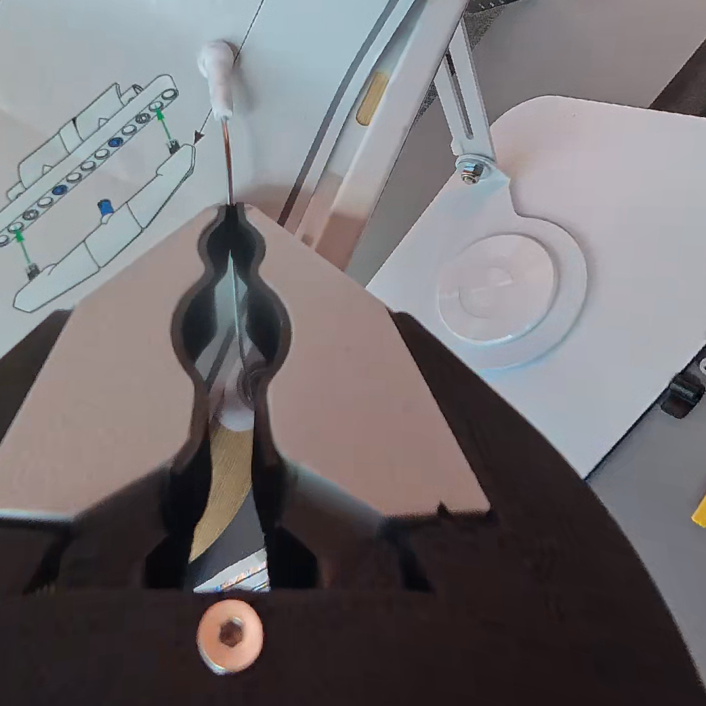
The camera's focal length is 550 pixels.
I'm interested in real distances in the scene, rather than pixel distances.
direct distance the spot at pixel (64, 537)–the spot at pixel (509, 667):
1.8 in
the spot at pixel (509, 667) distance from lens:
2.3 in
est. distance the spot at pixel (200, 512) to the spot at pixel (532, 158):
11.9 in
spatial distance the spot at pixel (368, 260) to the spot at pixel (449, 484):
12.5 in
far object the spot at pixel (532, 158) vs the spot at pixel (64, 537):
The spot at pixel (532, 158)
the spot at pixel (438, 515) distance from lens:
2.9 in
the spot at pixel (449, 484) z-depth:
3.0 in
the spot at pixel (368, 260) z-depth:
15.0 in
